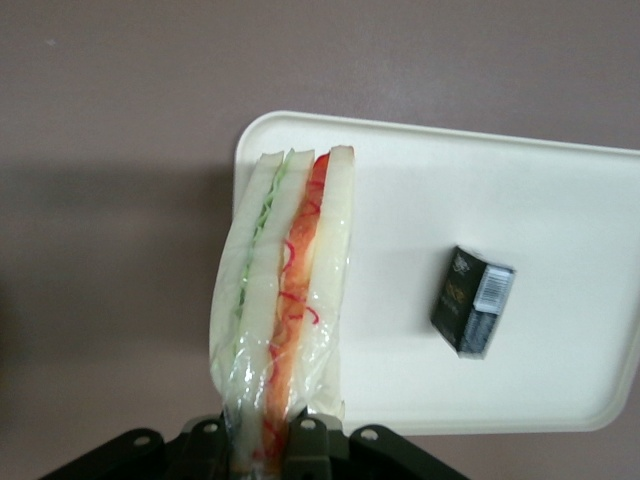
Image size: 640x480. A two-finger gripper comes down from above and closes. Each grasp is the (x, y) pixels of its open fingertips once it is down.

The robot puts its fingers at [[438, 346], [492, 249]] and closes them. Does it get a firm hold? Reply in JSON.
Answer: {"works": true}

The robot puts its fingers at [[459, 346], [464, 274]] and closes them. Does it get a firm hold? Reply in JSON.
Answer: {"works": false, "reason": "finger_hits_object"}

